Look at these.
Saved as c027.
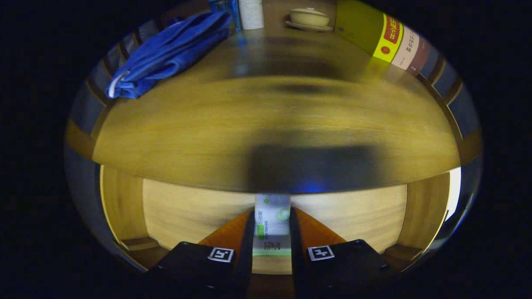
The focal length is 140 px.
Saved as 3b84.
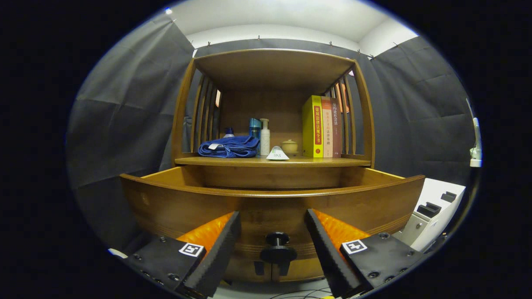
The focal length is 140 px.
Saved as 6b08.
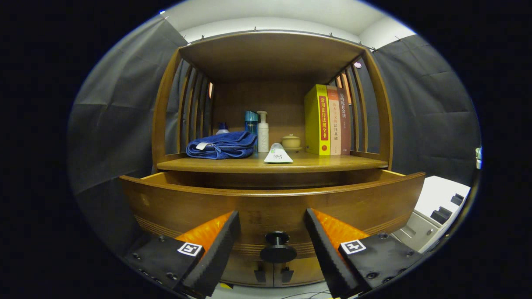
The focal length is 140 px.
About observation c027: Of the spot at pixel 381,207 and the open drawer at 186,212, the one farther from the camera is the open drawer at 186,212.
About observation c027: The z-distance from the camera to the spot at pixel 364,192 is 0.131 m.
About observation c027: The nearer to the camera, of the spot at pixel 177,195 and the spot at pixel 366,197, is the spot at pixel 366,197.
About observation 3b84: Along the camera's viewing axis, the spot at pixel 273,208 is 0.144 m out.
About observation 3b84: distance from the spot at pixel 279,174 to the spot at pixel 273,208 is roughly 0.337 m
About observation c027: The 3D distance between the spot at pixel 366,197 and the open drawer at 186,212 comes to 0.227 m.
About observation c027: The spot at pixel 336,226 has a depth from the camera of 0.127 m.
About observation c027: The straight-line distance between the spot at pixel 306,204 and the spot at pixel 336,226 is 0.050 m.
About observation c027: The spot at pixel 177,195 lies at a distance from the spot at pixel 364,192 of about 0.236 m.
